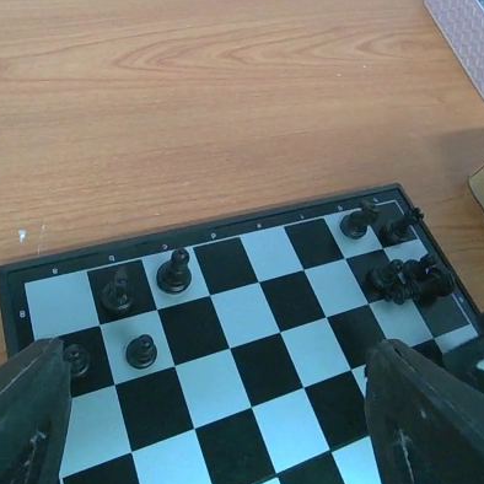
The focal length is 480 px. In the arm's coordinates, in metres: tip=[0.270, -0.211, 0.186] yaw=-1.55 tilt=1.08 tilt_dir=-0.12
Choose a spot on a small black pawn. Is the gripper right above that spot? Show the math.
Small black pawn: pixel (173, 275)
Going straight down, the gripper lands at: (135, 467)
Gap right in the picture ≈ 0.011 m
Gap up in the picture ≈ 0.092 m
Picture right, in the arm's axes = (cos(yaw), sin(yaw)) = (cos(-1.55), sin(-1.55)) = (0.021, -1.000)
Picture up, in the arm's axes = (-sin(yaw), cos(yaw)) = (1.000, 0.021)
Move = gap right × picture right + gap up × picture up = 0.011 × (0.021, -1.000) + 0.092 × (1.000, 0.021) = (0.092, -0.009) m
New position = tip + move = (0.270, -0.211) + (0.092, -0.009) = (0.362, -0.220) m
Length of the move = √(0.092² + (-0.009)²) = 0.092 m
Lined up (within 0.02 m)? 0.092 ≥ 0.02, so no
